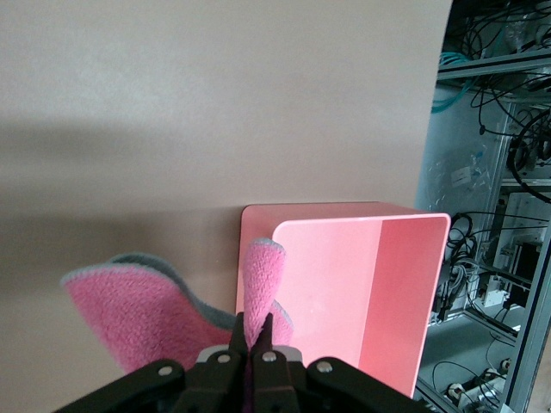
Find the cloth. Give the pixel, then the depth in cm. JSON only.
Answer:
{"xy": [139, 310], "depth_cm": 17.0}

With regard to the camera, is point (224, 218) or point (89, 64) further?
point (224, 218)

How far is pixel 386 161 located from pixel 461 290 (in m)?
1.716

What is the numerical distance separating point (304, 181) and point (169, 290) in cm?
26.7

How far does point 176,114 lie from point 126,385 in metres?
0.275

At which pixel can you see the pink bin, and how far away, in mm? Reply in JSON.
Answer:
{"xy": [362, 284], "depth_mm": 495}

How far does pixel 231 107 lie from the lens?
350 millimetres

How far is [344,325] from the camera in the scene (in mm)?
499

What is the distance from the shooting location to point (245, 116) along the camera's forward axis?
36.0cm

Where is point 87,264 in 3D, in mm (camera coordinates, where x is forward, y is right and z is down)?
(324, -186, 56)

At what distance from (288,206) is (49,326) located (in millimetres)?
270

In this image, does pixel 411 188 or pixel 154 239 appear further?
pixel 411 188

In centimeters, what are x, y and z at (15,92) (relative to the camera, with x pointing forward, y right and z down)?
(26.8, -21.3, -9.4)

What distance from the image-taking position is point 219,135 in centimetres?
35.2

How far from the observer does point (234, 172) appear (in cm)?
37.0

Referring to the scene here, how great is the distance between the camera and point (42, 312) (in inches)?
12.41

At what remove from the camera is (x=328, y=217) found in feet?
1.082

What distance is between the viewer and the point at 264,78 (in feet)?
1.179

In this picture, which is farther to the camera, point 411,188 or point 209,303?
point 411,188
